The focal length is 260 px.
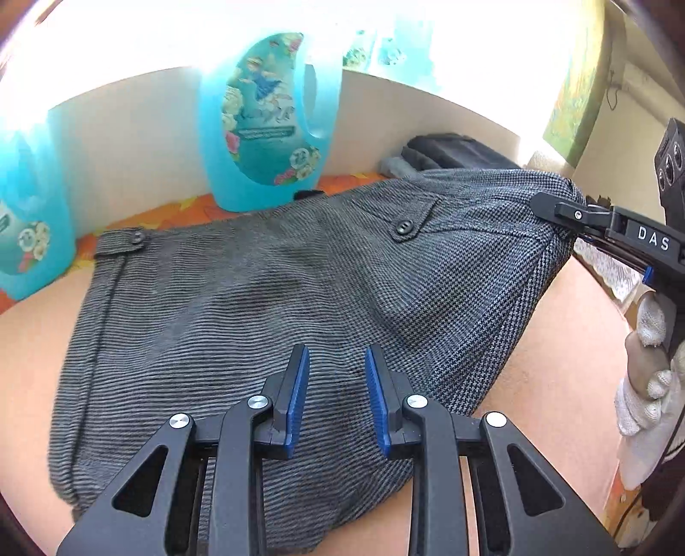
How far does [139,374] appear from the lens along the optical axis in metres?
0.114

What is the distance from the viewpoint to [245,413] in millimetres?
71

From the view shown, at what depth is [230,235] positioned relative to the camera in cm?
22.3

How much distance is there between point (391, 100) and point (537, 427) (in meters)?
0.482

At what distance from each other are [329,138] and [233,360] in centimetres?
28.3

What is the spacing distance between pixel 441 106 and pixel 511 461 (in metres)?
0.562

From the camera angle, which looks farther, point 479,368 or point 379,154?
point 379,154

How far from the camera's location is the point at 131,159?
21.6 centimetres

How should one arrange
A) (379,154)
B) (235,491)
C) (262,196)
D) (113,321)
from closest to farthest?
(235,491), (113,321), (262,196), (379,154)

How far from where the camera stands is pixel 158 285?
0.170 meters

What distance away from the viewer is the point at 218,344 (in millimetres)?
141

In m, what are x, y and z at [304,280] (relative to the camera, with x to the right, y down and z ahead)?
(-0.024, -0.003, 0.184)

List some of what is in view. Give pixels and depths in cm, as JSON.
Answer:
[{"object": "grey houndstooth woven pants", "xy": [266, 325], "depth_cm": 15.8}]

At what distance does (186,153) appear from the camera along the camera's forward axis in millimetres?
257

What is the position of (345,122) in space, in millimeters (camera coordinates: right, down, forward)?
(11, -247, 347)

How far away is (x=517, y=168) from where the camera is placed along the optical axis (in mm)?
381

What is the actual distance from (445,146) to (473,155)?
0.194 feet

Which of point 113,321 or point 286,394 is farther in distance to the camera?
point 113,321
